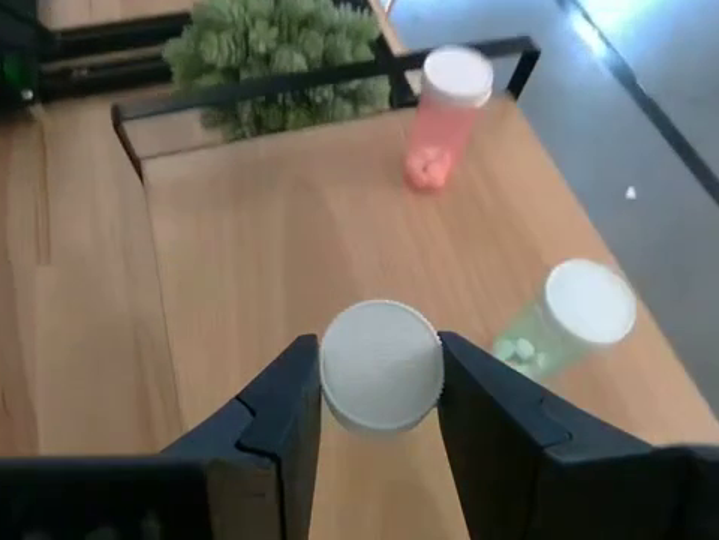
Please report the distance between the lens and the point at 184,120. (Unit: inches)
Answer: Maybe 16.8 inches.
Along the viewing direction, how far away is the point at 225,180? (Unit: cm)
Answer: 22.3 centimeters from the camera.
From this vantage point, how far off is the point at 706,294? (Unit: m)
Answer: Maybe 1.428 meters.
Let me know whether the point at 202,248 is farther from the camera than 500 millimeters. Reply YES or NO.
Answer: NO
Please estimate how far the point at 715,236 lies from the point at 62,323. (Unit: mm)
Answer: roughly 1775 millimeters
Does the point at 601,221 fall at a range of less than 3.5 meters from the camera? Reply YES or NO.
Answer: YES
